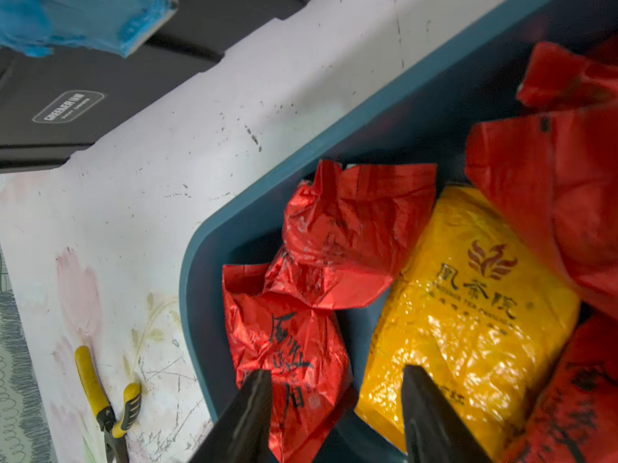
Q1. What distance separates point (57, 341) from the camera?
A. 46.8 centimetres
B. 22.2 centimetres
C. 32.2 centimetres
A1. A

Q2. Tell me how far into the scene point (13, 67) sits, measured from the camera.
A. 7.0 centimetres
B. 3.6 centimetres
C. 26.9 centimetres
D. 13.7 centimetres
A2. D

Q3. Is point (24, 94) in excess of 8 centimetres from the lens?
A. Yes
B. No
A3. A

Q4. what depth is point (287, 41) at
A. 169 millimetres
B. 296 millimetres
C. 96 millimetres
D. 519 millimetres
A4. A

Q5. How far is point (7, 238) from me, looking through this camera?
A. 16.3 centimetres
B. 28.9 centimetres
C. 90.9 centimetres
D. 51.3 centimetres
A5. D

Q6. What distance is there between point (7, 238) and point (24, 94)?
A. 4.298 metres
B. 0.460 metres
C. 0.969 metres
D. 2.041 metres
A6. B

